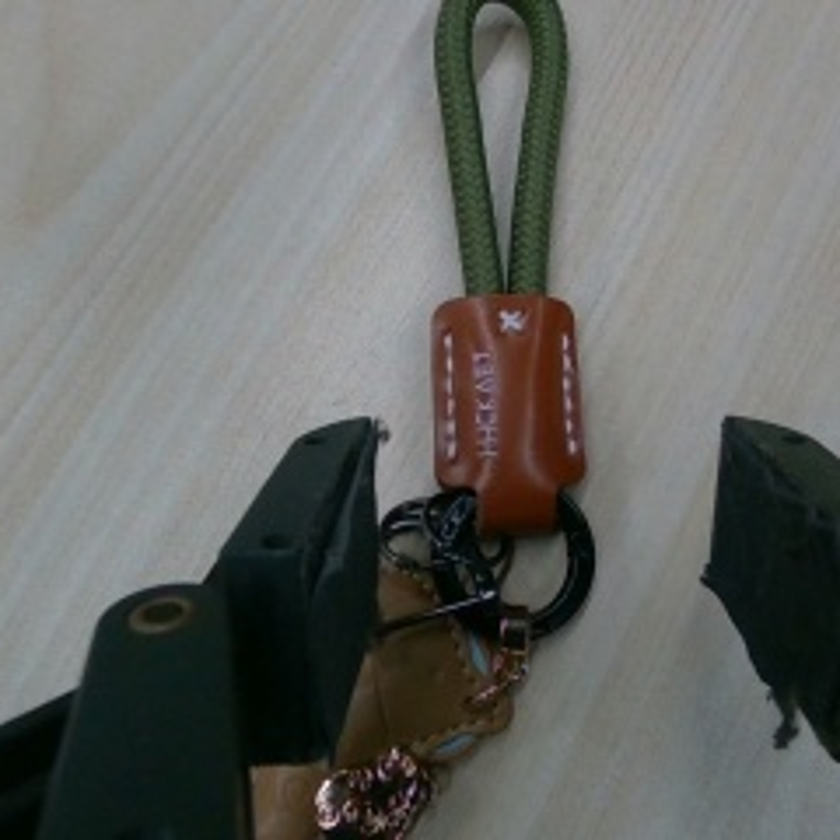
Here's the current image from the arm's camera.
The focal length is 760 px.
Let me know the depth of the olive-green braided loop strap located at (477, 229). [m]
About 0.130 m from the camera.
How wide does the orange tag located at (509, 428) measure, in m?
My estimate is 0.023 m.
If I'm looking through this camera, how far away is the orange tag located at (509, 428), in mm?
The orange tag located at (509, 428) sits about 120 mm away.
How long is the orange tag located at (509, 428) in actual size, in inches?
1.5 in or so.
